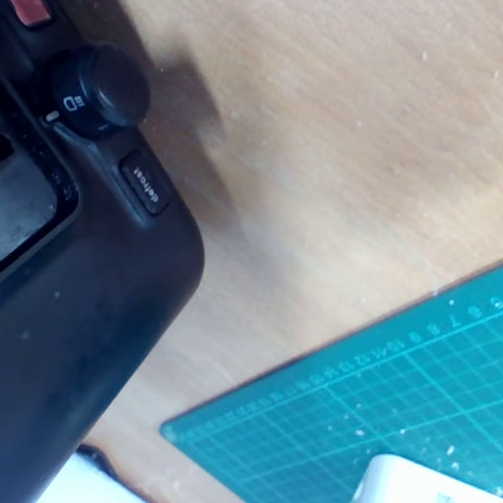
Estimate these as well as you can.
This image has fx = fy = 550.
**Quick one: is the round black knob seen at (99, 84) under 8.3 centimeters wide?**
yes

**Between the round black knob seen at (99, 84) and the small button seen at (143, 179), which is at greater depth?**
the small button

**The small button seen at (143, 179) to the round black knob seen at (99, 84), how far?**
5.4 centimeters

